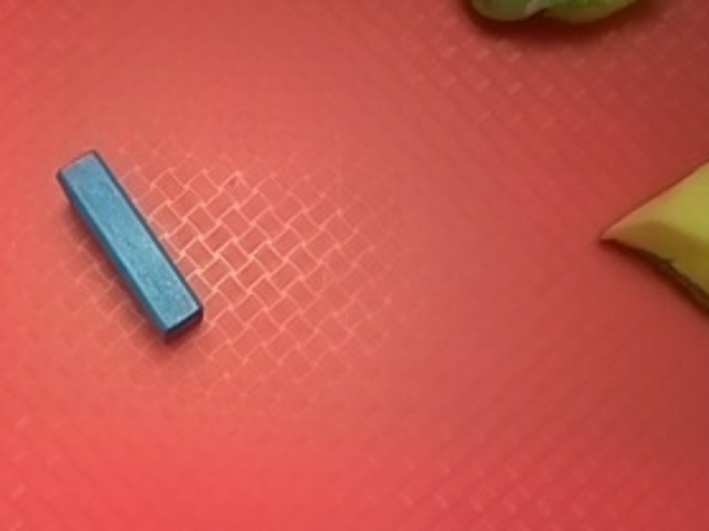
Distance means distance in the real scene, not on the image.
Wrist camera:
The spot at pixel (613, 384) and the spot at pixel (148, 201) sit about 6.8 inches from each other.
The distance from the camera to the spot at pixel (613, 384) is 12.2 inches.
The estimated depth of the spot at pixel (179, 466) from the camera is 10.7 inches.
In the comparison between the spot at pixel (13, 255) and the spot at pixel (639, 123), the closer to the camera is the spot at pixel (13, 255).
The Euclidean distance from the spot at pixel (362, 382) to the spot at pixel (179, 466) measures 2.7 inches.
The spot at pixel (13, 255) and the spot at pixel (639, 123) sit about 9.0 inches from each other.
